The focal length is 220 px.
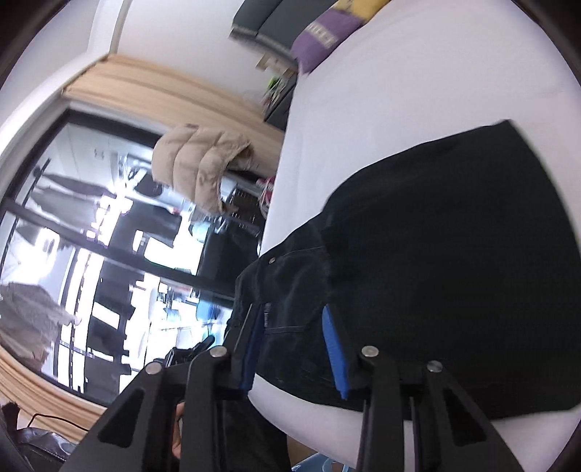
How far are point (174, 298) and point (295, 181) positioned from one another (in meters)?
2.303

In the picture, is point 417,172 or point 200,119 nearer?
point 417,172

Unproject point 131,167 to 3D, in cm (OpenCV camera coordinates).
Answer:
(-153.7, -80.2, 166.3)

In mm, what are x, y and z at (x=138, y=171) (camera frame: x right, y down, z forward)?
(-1577, -815, 1823)

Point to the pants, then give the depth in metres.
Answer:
(453,272), 0.149 metres

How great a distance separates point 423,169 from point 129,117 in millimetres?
1813

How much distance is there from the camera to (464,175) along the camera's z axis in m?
0.154

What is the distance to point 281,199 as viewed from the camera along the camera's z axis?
0.518 m

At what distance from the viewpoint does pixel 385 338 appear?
0.183m

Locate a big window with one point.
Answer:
[90,236]

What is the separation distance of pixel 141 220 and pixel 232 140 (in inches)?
64.08

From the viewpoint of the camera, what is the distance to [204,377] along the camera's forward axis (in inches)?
2.57

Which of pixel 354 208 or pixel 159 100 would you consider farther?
pixel 159 100

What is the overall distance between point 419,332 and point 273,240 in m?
0.355

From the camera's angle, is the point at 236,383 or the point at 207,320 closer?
the point at 236,383

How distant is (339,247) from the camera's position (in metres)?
0.269

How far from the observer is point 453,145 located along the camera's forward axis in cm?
17.0

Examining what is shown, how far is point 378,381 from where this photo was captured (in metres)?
0.062

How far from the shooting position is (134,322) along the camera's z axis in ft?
6.028
